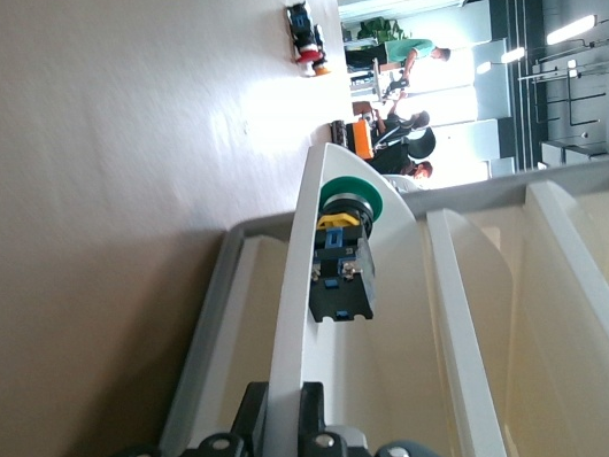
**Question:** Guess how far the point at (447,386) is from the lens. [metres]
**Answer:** approx. 0.235 metres

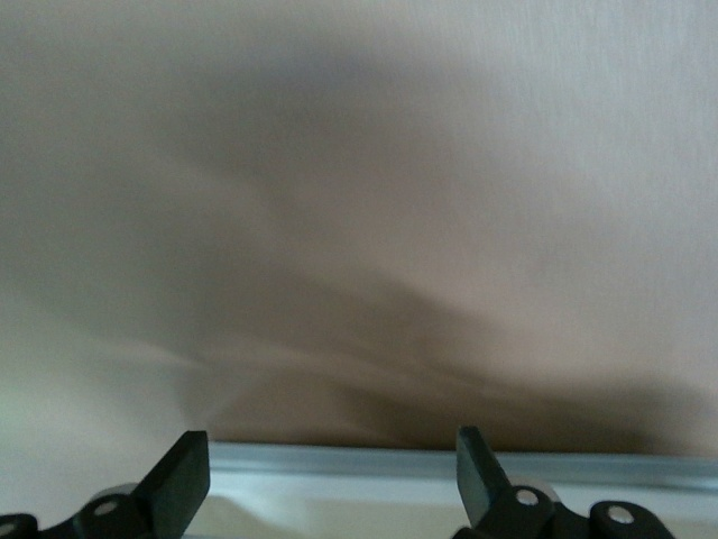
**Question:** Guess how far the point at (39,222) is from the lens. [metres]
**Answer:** approx. 0.184 metres

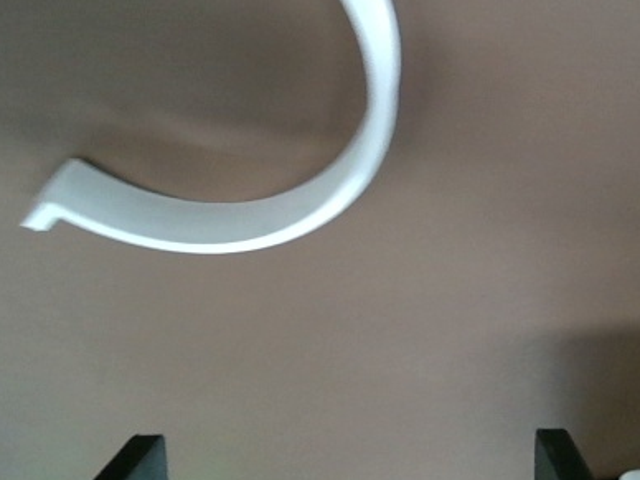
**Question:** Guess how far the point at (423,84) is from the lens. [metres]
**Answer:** approx. 0.231 metres

